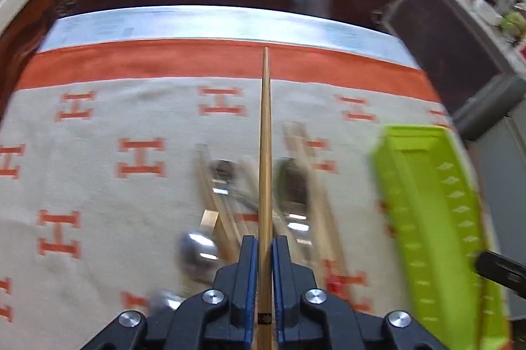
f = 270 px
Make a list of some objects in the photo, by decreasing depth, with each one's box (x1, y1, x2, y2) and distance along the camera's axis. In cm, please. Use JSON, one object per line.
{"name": "metal spoon", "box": [276, 159, 312, 263], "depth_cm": 24.3}
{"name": "metal spoon", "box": [179, 210, 221, 284], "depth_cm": 21.5}

